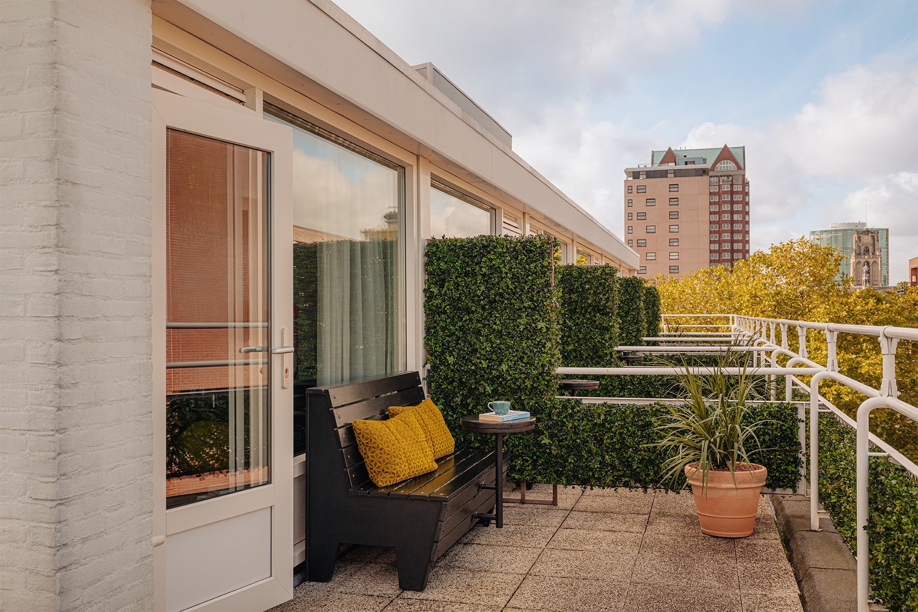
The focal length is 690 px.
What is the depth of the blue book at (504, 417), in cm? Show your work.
Edge pixels: (478, 418), (530, 414)
Real size ~ 34.7 cm
Size in pixels = sqrt((530 - 478)**2 + (418 - 414)**2) = 52 px
Distance from the camera = focal length * real size / size in pixels = 690 * 34.7 / 52 = 460.4 cm
